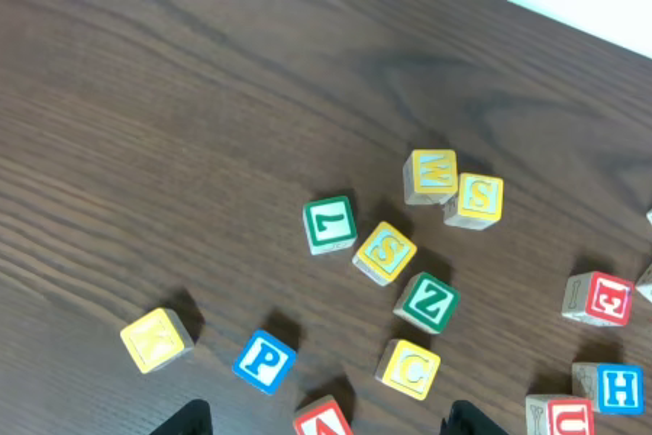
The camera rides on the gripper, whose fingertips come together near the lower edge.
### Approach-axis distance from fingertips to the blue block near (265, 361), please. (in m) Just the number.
0.165

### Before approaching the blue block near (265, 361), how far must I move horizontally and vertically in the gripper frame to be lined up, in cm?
3.6 left, 11.2 down

